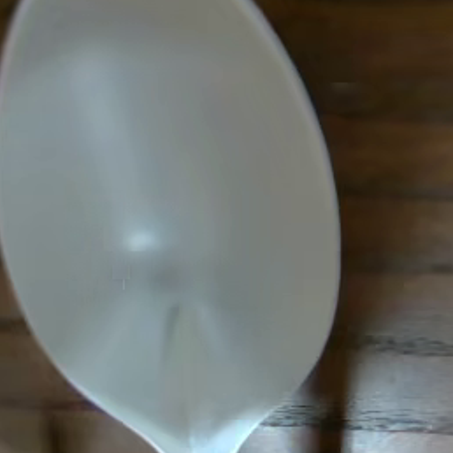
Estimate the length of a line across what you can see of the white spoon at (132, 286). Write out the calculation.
Actual span ≈ 3.9 cm
Edges: (14, 286), (336, 286)
Span in pixels = 336 - 14 = 322 px
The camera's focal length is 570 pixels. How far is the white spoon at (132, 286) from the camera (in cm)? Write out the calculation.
Depth = focal length * actual span / span in pixels = 570 * 3.9 / 322 = 6.9 cm
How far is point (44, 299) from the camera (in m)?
0.070
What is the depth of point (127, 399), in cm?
7.7
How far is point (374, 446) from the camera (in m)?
0.092
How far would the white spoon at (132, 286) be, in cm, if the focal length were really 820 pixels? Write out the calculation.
Depth = focal length * actual span / span in pixels = 820 * 3.9 / 322 = 9.9 cm
